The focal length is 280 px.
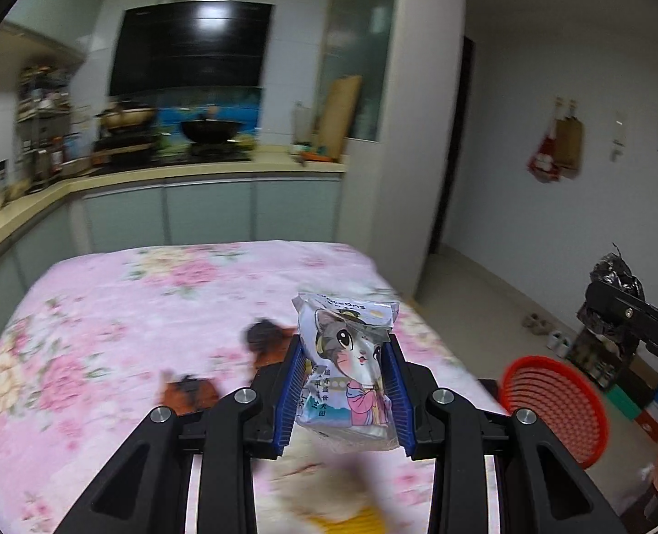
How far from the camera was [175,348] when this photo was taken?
0.916 ft

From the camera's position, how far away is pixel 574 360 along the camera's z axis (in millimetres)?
1153

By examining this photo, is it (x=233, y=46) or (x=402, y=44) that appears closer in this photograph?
(x=402, y=44)

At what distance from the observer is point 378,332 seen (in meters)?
0.106

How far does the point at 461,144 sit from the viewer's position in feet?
6.822

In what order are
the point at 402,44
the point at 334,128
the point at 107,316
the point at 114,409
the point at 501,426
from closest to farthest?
the point at 501,426 < the point at 114,409 < the point at 107,316 < the point at 402,44 < the point at 334,128

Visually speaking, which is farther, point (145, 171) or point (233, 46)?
point (233, 46)

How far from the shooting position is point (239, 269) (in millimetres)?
447

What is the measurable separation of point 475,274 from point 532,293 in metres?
0.550

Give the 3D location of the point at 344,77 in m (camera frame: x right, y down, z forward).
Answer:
(0.064, -0.899, 1.118)

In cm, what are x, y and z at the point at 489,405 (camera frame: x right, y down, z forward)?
(17.3, 15.0, 24.2)

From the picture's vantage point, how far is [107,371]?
0.731 ft

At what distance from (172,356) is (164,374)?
0.089ft

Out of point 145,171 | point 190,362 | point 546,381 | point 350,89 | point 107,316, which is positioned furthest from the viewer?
point 350,89

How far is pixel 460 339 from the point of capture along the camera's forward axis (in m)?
1.383

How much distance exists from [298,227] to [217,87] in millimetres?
945

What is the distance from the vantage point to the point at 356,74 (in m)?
1.018

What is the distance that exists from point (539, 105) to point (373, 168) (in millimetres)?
1568

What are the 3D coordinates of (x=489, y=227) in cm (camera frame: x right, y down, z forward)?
(127.9, -32.7, 199.1)

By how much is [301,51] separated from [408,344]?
5.530 feet

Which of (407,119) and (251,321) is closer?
(251,321)

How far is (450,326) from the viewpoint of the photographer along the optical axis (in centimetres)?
148.9

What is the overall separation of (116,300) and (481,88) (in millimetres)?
2600
